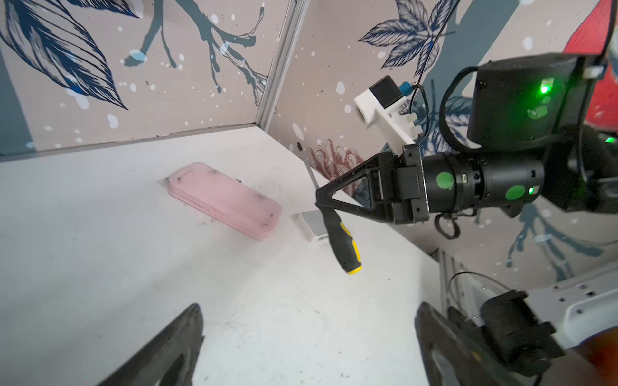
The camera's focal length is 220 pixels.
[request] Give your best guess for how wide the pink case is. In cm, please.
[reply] My estimate is 8.6 cm.
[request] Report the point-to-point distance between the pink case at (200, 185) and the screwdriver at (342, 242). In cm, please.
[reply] My estimate is 29.6 cm.
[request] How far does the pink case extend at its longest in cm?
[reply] close to 20.5 cm
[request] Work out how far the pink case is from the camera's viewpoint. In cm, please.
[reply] It's roughly 39.8 cm from the lens.
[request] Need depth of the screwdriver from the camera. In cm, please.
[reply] Its depth is about 22.4 cm.
